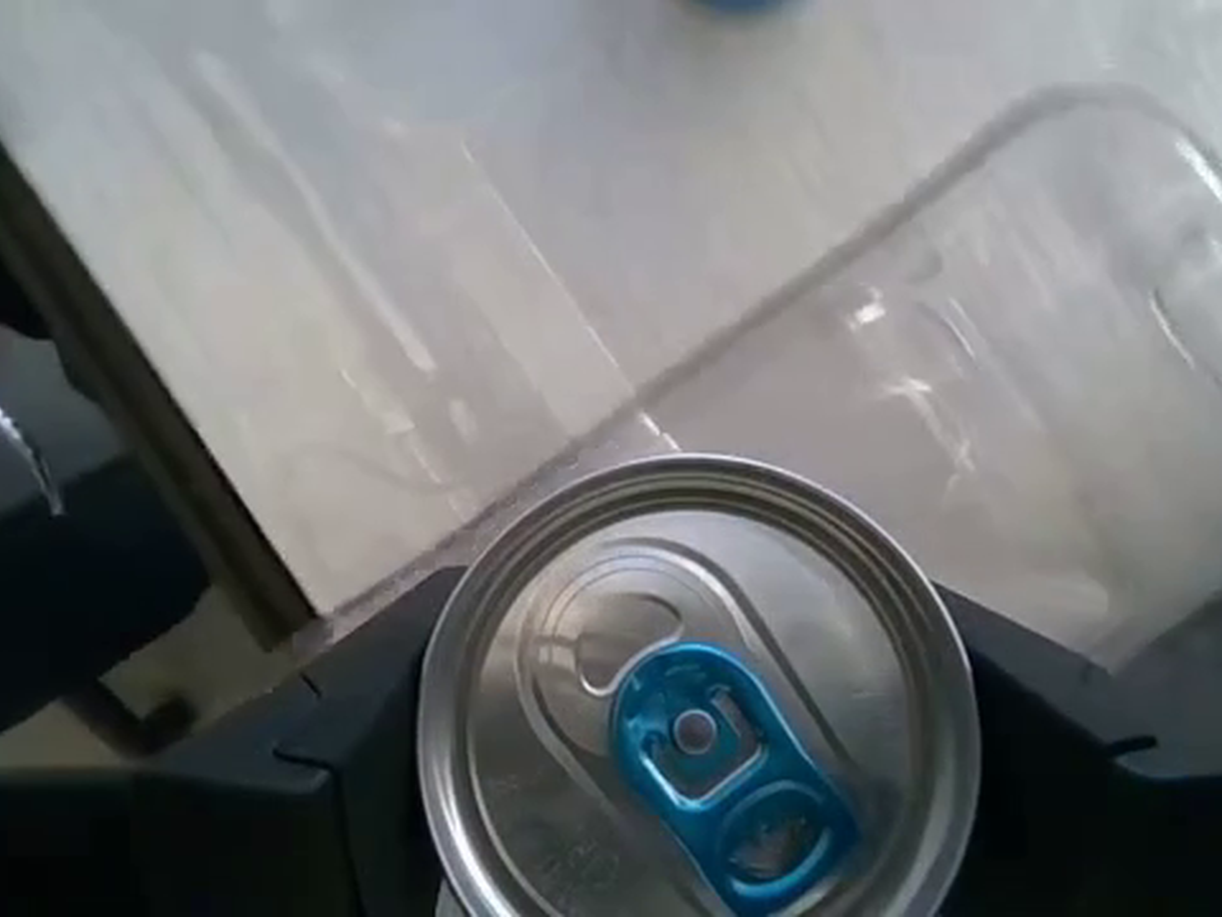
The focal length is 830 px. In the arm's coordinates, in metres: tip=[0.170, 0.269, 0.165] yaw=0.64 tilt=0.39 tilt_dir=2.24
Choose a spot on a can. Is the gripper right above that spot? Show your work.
Can: pixel (698, 722)
Spot straight below the gripper: (669, 601)
Gap right in the image ≈ 0.001 m
Gap up in the image ≈ -0.009 m
Image right, in the arm's axes = (cos(yaw), sin(yaw)) = (cos(0.64), sin(0.64)) = (0.802, 0.597)
Image up, in the arm's axes = (-sin(yaw), cos(yaw)) = (-0.597, 0.802)
Move = gap right × image right + gap up × image up = 0.001 × (0.802, 0.597) + (-0.009) × (-0.597, 0.802) = (0.006, -0.007) m
Target = tip + move = (0.170, 0.269) + (0.006, -0.007) = (0.176, 0.262) m
Length of the move = √(0.006² + (-0.007)²) = 0.009 m
Lined up (within 0.02 m)? 0.009 < 0.02, so yes
